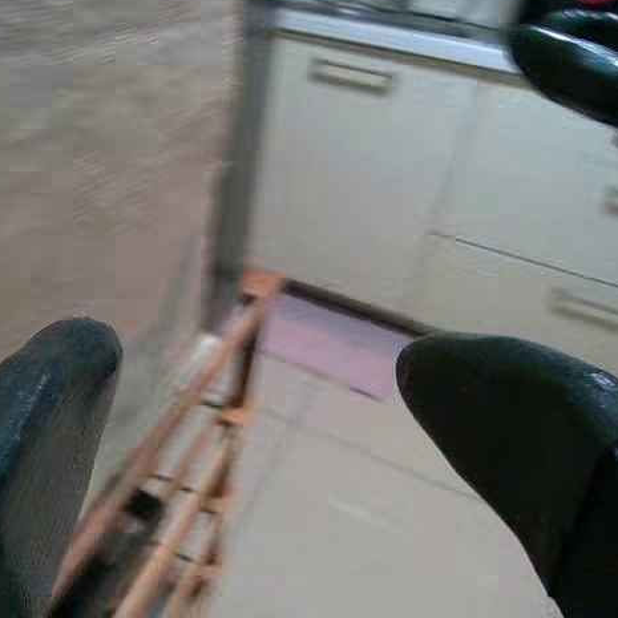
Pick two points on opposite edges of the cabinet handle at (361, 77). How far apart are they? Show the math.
Physical size ≈ 18.5 cm
Opposite edges: (310, 68), (394, 84)
Size in the image = √((394 - 310)² + (84 - 68)²) = 86 px
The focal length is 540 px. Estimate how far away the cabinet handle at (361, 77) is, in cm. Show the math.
Distance = focal length × physical size / size in the image = 540 × 18.5 / 86 = 116.2 cm
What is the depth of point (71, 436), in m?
0.076
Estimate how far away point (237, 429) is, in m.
0.612
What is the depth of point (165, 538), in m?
0.482
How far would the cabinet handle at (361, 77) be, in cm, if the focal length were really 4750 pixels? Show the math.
Distance = focal length × physical size / size in the image = 4750 × 18.5 / 86 = 1021.8 cm
